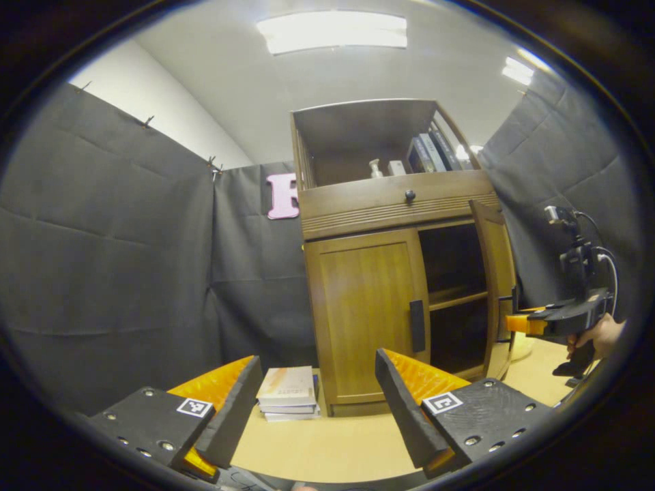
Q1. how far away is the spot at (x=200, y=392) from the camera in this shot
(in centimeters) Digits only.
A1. 7.6

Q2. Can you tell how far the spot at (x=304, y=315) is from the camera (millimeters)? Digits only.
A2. 1143

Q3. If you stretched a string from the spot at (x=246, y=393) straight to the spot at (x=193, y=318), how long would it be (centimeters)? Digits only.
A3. 105.1

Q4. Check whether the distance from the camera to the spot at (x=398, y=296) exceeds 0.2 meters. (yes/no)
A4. Yes.

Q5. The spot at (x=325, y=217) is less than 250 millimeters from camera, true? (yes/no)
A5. No.

